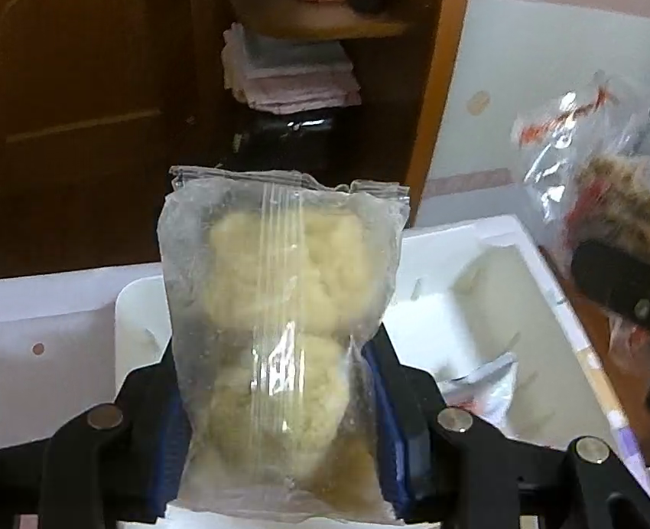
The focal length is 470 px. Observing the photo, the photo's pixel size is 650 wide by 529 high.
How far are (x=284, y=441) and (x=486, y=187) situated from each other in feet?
3.465

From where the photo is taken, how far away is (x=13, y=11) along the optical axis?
3.030ft

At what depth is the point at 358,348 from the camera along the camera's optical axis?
0.106 metres

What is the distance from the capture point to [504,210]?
3.784 ft

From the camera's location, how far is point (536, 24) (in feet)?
2.362

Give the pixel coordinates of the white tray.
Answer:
(511, 245)

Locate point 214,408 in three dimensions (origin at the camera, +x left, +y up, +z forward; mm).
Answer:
(23, -31, 96)

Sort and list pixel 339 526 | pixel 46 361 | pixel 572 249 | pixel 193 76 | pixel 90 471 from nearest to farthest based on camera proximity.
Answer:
pixel 90 471
pixel 572 249
pixel 339 526
pixel 46 361
pixel 193 76

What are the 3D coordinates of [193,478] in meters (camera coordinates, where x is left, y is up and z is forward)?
(0.027, -0.048, 0.093)

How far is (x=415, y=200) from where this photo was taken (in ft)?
3.283

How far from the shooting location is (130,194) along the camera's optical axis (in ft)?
4.535

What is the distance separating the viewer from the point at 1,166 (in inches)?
50.24

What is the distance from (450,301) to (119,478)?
0.387 m

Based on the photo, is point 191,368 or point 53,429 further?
point 53,429

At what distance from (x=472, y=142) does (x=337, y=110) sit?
1.053 feet

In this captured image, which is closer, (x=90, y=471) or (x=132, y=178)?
(x=90, y=471)

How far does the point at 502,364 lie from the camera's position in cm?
33.9

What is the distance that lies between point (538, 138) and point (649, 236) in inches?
2.16
